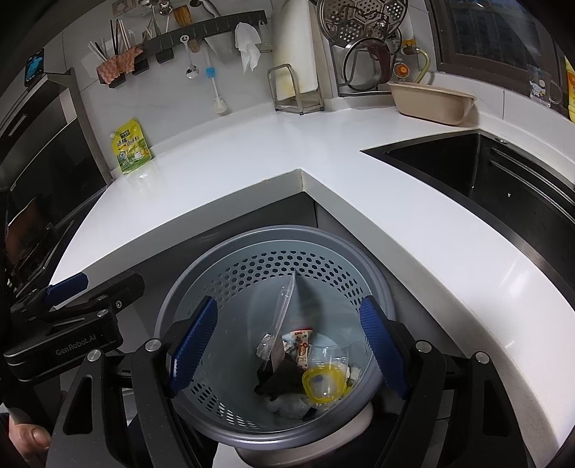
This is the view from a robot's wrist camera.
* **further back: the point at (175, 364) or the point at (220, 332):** point at (220, 332)
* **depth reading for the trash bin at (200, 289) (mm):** 295
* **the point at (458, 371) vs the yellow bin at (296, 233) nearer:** Not in the image
